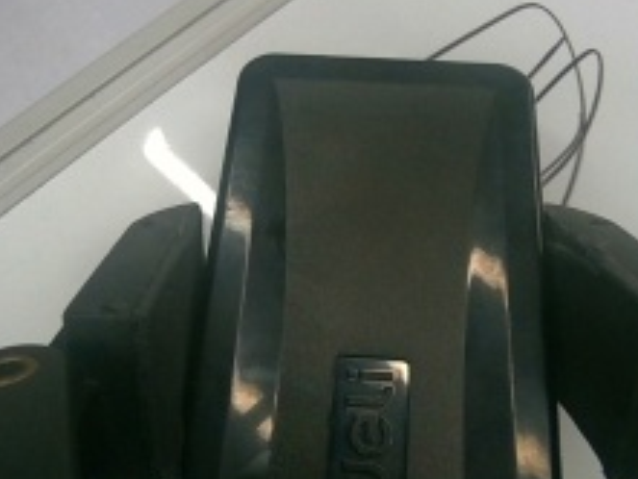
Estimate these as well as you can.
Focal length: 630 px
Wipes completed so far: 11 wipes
What depth does the camera see pixel (613, 15) at? (in inches) No need to be exact. -> about 6 in
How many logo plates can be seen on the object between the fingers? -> Just one.
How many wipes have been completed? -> 11 wipes.
Estimate depth: the black eraser seen at (376, 289). (in inches) No need to be exact. -> about 3 in
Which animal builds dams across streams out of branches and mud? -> Beavers build dams from branches and mud.
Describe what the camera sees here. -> A dark, glossy object with rounded corners and a raised logo sits between two black gripper fingers. Behind it is a pale, shiny surface with a thin dark wire looping at the upper right. A light-coloured rail or edge runs diagonally across the upper left corner.
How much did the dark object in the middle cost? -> Can't tell from the photo.
